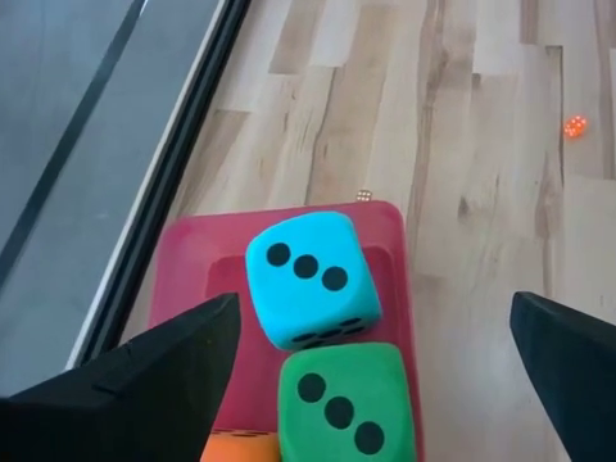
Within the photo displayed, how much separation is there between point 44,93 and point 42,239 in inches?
28.65

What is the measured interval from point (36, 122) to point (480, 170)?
6.453 feet

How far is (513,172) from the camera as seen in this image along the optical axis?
36.2 cm

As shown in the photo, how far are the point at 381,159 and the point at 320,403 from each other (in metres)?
0.237

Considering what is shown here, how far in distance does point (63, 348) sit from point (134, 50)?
4.151ft

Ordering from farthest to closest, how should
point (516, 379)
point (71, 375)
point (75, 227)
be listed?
point (75, 227), point (516, 379), point (71, 375)

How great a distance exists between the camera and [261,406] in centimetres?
32.7

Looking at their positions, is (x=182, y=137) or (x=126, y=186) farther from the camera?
(x=126, y=186)

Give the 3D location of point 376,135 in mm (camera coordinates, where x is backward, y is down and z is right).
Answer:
(-408, -94, 69)

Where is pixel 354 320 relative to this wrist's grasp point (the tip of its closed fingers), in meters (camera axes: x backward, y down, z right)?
(-0.169, 0.040, 0.013)

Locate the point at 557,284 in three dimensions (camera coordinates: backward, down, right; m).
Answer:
(-0.316, 0.043, 0.200)

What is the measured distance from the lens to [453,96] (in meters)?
0.408

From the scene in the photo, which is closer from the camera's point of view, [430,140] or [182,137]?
[430,140]

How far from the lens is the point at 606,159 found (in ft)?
1.143

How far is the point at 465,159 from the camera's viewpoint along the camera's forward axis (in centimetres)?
37.7

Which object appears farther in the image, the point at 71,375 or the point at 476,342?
the point at 476,342

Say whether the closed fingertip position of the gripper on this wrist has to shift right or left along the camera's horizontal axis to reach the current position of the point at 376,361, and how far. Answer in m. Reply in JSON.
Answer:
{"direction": "right", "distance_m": 0.023}

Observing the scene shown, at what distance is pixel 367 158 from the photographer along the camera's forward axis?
399 mm

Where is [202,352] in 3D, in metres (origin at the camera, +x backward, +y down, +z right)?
(-0.085, 0.024, -0.021)

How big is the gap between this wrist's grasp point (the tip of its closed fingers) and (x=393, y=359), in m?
0.158

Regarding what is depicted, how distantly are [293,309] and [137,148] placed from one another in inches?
60.37

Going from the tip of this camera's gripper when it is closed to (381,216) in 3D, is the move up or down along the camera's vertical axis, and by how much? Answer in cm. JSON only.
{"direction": "up", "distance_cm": 3.2}

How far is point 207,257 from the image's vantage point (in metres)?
0.365

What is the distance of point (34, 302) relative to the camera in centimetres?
146.0

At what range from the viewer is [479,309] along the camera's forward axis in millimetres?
322

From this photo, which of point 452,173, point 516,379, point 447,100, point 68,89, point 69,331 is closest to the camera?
point 516,379

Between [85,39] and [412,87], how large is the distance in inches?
80.93
